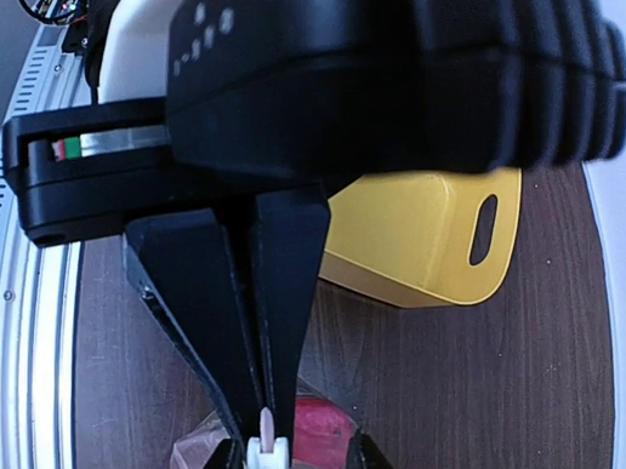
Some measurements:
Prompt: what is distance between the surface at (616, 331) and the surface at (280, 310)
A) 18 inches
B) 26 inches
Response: B) 26 inches

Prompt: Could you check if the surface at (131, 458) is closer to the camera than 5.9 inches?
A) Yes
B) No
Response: B) No

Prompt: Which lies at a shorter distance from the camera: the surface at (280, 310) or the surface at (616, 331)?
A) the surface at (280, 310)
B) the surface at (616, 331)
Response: A) the surface at (280, 310)

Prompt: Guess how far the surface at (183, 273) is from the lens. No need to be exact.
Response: 3 inches

